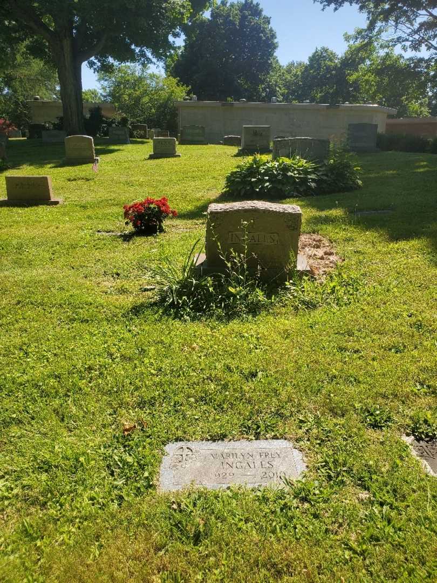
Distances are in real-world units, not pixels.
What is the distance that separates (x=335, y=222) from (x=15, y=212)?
724 centimetres

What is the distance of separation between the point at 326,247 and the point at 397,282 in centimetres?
176

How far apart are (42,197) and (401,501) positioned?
10894 millimetres

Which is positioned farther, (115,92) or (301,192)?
(115,92)

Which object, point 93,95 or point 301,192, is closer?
point 301,192

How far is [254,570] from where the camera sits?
195 cm

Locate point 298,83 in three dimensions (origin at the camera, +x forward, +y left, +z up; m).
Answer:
(56.12, -10.62, 27.50)

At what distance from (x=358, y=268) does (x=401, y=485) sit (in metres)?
3.69

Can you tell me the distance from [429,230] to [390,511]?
5881mm

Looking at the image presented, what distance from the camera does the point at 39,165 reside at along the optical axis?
17.5 m

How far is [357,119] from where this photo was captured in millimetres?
28797

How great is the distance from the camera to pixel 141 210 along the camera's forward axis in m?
7.69

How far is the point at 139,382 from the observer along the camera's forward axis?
133 inches

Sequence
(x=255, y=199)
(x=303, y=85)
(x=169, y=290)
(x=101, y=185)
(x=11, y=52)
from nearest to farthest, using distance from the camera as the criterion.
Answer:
1. (x=169, y=290)
2. (x=255, y=199)
3. (x=101, y=185)
4. (x=11, y=52)
5. (x=303, y=85)

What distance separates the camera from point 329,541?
2.08m

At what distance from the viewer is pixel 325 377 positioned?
3.38 metres

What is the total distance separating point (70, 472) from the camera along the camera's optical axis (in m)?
2.55

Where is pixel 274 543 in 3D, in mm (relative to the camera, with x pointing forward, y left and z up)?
(2074, -276, -1233)

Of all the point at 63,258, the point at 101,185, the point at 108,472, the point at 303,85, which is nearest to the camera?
the point at 108,472

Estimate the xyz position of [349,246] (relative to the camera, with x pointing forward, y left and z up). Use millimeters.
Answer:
(6598, -2047, 694)

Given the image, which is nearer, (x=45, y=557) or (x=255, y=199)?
(x=45, y=557)

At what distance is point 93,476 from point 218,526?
2.71 feet

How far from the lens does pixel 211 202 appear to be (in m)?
10.6
